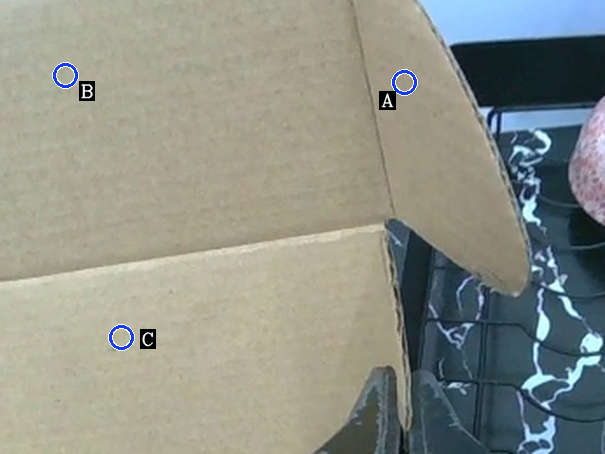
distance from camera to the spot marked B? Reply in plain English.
It's 14.4 cm away.
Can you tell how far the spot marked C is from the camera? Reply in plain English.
Approximately 16.6 cm.
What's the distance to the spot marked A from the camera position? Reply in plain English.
Close to 13.0 cm.
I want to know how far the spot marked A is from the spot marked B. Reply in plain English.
Best guess: 6.6 cm.
